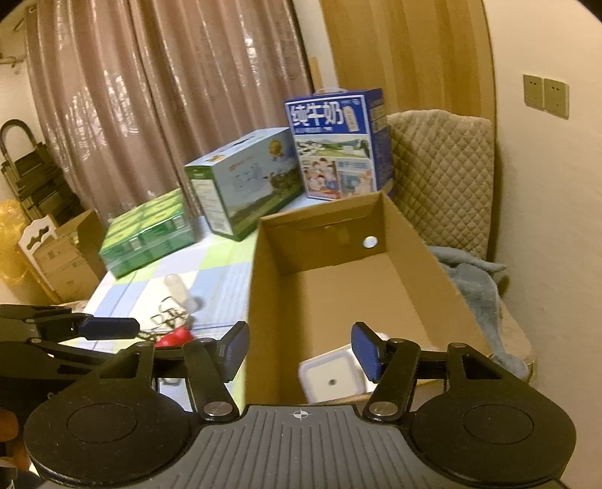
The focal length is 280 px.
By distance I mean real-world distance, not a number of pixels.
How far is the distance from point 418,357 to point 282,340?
352 millimetres

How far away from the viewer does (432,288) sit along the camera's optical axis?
313 millimetres

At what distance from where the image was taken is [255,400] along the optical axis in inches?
9.31

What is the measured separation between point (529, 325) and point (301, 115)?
3.089 feet

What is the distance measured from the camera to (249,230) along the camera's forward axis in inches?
27.40

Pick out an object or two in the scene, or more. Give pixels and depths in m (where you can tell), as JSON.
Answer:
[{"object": "grey towel", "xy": [485, 293], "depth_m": 0.642}, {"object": "clear bulb-like bottle", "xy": [179, 287]}, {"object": "quilted chair", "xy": [440, 176], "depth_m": 0.713}, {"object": "grey square container", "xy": [331, 376], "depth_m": 0.294}, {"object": "open cardboard box", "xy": [448, 286], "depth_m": 0.267}]

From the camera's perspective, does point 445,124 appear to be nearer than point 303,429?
No

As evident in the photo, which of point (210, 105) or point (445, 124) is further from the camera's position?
point (210, 105)

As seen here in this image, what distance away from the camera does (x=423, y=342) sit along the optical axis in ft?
1.163

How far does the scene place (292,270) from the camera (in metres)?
0.534

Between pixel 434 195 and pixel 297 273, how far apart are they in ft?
1.620

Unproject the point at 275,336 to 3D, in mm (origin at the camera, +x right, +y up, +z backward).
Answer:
(-37, -107, -384)

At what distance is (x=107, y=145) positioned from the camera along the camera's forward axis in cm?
138.6

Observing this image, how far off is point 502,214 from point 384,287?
2.189 feet

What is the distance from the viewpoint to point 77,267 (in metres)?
1.073

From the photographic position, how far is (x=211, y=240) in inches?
28.14

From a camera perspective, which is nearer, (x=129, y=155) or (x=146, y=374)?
(x=146, y=374)

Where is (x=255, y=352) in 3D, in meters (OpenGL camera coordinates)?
(-0.048, -0.096, -0.279)
